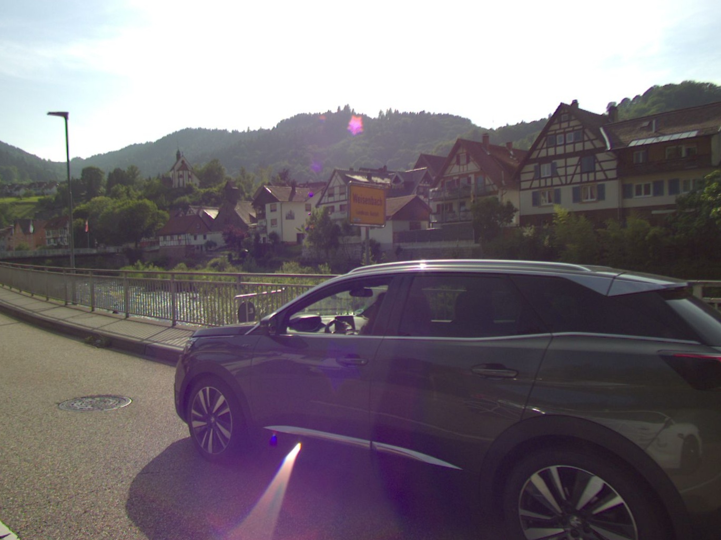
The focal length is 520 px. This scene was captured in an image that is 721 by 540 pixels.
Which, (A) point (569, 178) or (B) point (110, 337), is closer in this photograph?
(B) point (110, 337)

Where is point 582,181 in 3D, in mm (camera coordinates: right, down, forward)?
(19718, -7799, 49832)

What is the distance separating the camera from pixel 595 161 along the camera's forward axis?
49161 millimetres

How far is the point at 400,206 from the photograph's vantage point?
6576cm

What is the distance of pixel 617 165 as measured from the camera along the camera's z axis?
47.8 m

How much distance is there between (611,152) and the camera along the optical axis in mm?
46916

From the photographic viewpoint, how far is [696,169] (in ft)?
142

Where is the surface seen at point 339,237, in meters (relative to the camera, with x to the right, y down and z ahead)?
(-3.08, -4.51, 73.22)

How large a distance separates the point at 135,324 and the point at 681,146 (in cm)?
4600

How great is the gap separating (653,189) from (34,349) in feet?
158

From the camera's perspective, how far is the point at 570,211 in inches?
1999

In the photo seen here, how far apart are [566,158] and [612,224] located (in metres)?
12.6

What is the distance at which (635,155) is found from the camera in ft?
156

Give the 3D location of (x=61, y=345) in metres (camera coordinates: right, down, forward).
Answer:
(-6.48, 1.60, 10.70)

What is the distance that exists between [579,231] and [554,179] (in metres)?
9.83

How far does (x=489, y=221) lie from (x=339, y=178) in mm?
31765

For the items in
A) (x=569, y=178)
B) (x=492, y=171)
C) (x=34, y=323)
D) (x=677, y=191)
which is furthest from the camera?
(x=492, y=171)

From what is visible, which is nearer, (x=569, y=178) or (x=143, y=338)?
(x=143, y=338)

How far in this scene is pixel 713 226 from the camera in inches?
1473

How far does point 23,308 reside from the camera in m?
16.9

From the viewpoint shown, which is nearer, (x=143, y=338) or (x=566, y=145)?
(x=143, y=338)

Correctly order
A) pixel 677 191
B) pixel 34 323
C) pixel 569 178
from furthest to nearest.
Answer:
1. pixel 569 178
2. pixel 677 191
3. pixel 34 323

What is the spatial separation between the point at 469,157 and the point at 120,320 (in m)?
52.8
